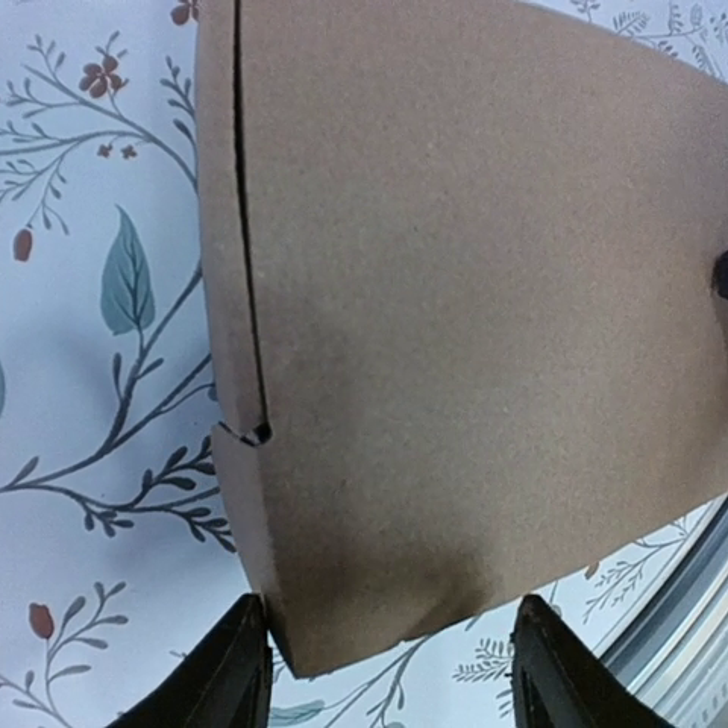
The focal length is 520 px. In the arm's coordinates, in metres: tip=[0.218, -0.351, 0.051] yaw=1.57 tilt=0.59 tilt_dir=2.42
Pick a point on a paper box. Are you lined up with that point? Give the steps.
Paper box: pixel (473, 203)
Spot straight below the gripper: (391, 622)
Offset right in the image ~ 0.011 m
Offset up in the image ~ 0.080 m
Image right, in the arm's axes = (cos(yaw), sin(yaw)) = (cos(1.57), sin(1.57)) = (0.001, 1.000)
Image up, in the arm's axes = (-sin(yaw), cos(yaw)) = (-1.000, 0.001)
Move = offset right * image right + offset up * image up = 0.011 * (0.001, 1.000) + 0.080 * (-1.000, 0.001) = (-0.080, 0.011) m
Target = tip + move = (0.218, -0.351) + (-0.080, 0.011) = (0.138, -0.340) m
Length of the move = sqrt((-0.080)**2 + 0.011**2) = 0.081 m
Lined up (within 0.02 m)? 0.081 >= 0.02, so no
